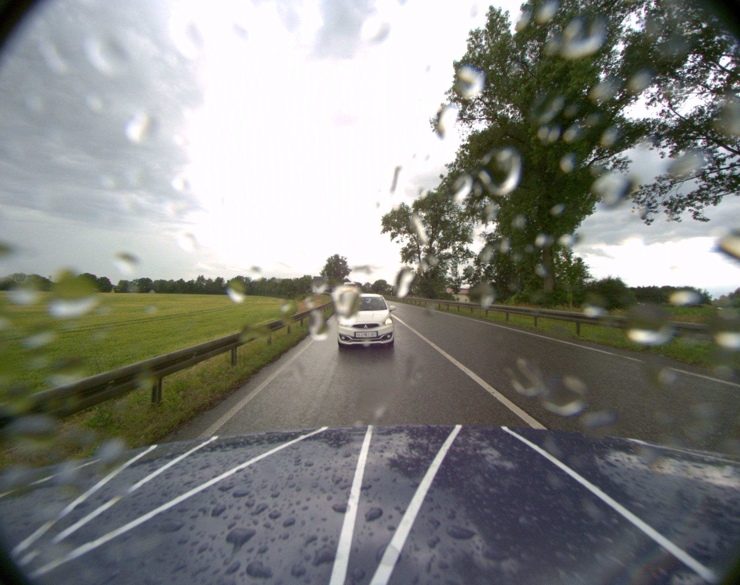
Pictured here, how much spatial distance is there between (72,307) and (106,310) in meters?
10.5

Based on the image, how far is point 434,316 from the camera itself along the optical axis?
16.2 m

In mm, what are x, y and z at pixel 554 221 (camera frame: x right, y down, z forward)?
(16391, -6640, 23315)

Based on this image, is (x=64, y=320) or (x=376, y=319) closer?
(x=376, y=319)

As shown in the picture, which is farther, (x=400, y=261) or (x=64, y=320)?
(x=400, y=261)

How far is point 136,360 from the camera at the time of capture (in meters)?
11.1

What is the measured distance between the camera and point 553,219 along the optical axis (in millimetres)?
24453

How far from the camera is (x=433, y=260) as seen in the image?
55.3m

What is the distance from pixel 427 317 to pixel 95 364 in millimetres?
15880

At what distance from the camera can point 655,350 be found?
6.96 meters

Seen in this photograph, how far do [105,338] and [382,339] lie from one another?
19988 millimetres

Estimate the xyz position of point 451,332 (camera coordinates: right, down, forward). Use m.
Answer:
(3.13, 1.45, 10.13)

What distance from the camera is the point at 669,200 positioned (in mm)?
20902

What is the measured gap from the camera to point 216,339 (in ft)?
52.4

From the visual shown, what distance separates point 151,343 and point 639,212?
41872 mm

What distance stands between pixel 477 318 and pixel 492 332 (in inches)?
200

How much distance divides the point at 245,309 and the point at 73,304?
1201 inches

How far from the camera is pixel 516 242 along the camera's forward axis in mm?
25206

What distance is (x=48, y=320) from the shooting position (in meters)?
26.6

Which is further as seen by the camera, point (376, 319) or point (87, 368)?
point (87, 368)

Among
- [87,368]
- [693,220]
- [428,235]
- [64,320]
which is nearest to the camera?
[87,368]

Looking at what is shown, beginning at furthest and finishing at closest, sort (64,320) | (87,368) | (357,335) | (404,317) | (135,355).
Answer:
(64,320) → (404,317) → (135,355) → (87,368) → (357,335)

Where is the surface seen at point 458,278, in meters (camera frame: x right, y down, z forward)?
(11.75, -2.33, 35.17)
